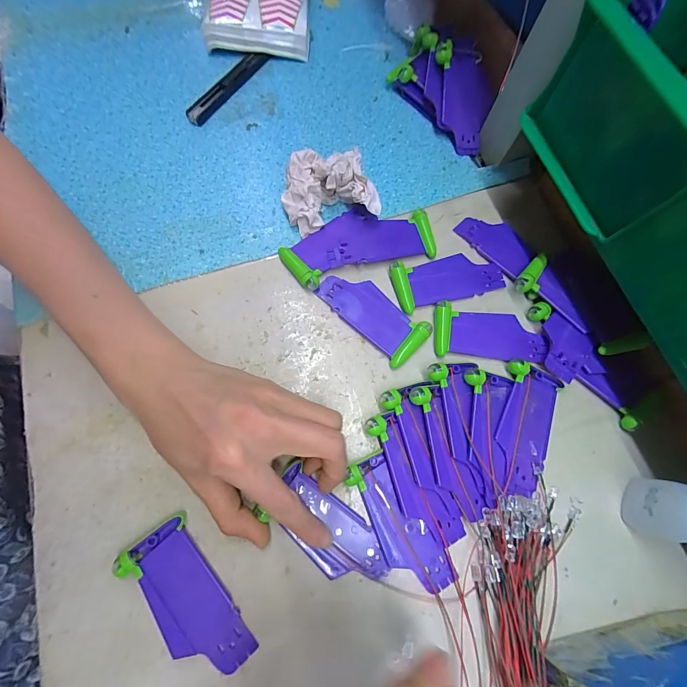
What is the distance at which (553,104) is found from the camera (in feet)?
0.778

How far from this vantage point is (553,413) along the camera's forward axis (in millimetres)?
249

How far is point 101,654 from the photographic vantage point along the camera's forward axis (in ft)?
0.633

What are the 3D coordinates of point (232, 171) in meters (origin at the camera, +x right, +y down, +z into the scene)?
(-0.098, -0.152, 0.300)

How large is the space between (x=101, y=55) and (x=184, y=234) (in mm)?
218

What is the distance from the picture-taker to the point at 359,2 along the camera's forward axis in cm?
38.5

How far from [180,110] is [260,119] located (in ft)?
0.237

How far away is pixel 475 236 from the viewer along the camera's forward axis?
0.292 metres

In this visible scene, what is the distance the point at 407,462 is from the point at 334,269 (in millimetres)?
155

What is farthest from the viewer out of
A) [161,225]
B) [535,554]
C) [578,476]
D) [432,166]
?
[432,166]

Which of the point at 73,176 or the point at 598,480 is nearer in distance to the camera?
the point at 598,480

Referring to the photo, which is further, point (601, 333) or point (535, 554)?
point (601, 333)

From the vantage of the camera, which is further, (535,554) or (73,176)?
(73,176)

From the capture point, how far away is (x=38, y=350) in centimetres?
24.2

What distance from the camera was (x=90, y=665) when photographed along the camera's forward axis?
19.1cm

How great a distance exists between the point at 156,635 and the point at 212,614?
3.4cm

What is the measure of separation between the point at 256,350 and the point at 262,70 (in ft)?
0.957

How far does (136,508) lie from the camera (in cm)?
21.7

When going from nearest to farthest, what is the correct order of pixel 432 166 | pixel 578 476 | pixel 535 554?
1. pixel 535 554
2. pixel 578 476
3. pixel 432 166

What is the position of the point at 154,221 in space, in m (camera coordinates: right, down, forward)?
(-0.155, -0.100, 0.278)

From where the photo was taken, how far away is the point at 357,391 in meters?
0.250

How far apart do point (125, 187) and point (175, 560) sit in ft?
0.942

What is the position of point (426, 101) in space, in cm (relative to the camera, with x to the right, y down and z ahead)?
(8.0, -23.2, 32.6)
